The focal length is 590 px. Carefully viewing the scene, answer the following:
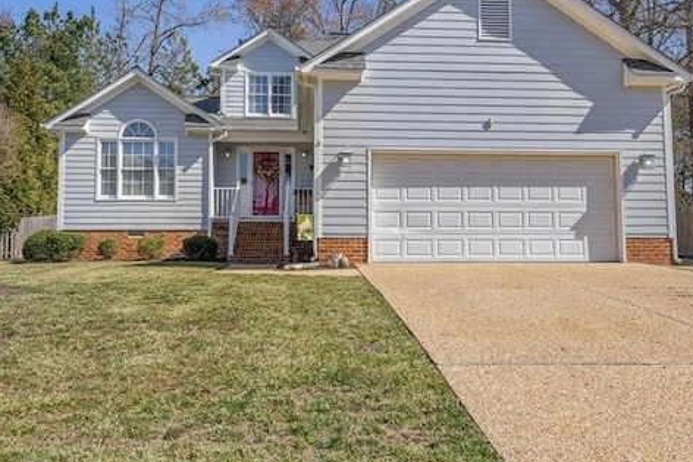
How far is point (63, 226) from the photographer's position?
1578 cm

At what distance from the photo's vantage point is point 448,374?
415 cm

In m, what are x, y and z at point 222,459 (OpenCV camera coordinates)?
(-0.59, 1.08, 2.86)

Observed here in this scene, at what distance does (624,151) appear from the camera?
1153 cm

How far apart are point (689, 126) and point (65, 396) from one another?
88.9 feet

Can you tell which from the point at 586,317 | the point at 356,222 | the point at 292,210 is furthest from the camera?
the point at 292,210

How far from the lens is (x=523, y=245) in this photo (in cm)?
1147

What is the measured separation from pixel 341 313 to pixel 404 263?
5052 mm

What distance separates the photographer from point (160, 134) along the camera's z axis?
16.0 meters

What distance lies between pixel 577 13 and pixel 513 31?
1.34 meters

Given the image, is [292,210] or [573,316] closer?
[573,316]

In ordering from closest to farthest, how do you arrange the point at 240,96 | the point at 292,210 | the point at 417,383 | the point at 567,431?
1. the point at 567,431
2. the point at 417,383
3. the point at 292,210
4. the point at 240,96

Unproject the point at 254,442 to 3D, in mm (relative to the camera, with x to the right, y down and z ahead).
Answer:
(-466, 1076, 3069)

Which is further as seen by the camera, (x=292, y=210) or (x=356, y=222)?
(x=292, y=210)

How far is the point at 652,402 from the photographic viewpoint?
3584 millimetres

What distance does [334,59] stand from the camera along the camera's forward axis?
11.2m

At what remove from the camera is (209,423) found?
131 inches

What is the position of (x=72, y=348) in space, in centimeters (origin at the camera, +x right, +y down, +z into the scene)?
(-228, 97, 502)

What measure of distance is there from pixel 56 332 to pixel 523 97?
30.4 ft

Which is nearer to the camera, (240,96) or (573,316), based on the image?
(573,316)

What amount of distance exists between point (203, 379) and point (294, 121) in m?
14.9

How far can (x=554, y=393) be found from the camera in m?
3.76

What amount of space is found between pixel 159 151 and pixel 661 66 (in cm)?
1226
